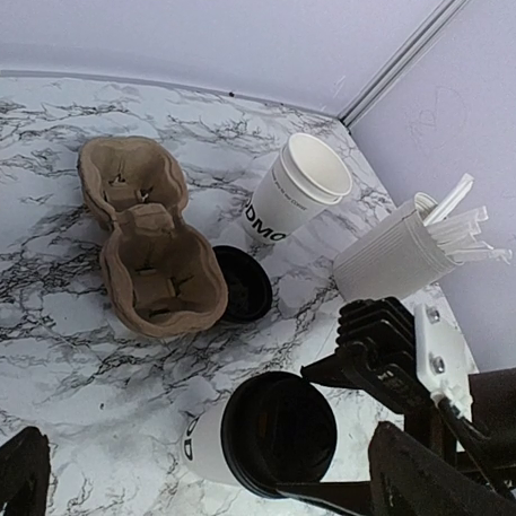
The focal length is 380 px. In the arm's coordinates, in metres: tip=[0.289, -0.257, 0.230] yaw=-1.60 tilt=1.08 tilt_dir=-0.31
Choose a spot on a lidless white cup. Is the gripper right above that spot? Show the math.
Lidless white cup: pixel (308, 177)
Spot straight below the gripper: (80, 461)
Gap right in the image ≈ 0.166 m
Gap up in the image ≈ 0.257 m
Image right, in the arm's axes = (cos(yaw), sin(yaw)) = (cos(-1.60), sin(-1.60)) = (-0.029, -1.000)
Image up, in the arm's axes = (-sin(yaw), cos(yaw)) = (1.000, -0.029)
Move = gap right × image right + gap up × image up = 0.166 × (-0.029, -1.000) + 0.257 × (1.000, -0.029) = (0.252, -0.173) m
Goal = tip + move = (0.289, -0.257) + (0.252, -0.173) = (0.541, -0.430) m
Distance to move = √(0.252² + (-0.173)²) = 0.306 m
Lined up (within 0.02 m)? 0.306 ≥ 0.02, so no
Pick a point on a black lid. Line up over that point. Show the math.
Black lid: pixel (246, 279)
Spot straight below the gripper: (80, 461)
Gap right in the image ≈ 0.160 m
Gap up in the image ≈ 0.201 m
Image right, in the arm's axes = (cos(yaw), sin(yaw)) = (cos(-1.60), sin(-1.60)) = (-0.029, -1.000)
Image up, in the arm's axes = (-sin(yaw), cos(yaw)) = (1.000, -0.029)
Move = gap right × image right + gap up × image up = 0.160 × (-0.029, -1.000) + 0.201 × (1.000, -0.029) = (0.196, -0.166) m
Goal = tip + move = (0.289, -0.257) + (0.196, -0.166) = (0.485, -0.423) m
Distance to move = √(0.196² + (-0.166)²) = 0.257 m
Lined up before the move (within 0.02 m)? 0.257 ≥ 0.02, so no
